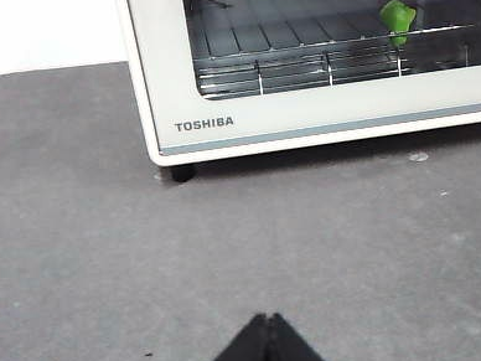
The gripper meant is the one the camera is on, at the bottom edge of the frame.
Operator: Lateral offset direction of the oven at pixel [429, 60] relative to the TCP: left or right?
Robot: right
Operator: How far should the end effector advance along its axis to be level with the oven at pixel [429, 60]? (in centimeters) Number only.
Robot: 32.0
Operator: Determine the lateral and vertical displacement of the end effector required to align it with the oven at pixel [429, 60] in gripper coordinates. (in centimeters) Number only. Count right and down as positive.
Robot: 11.7, -3.6
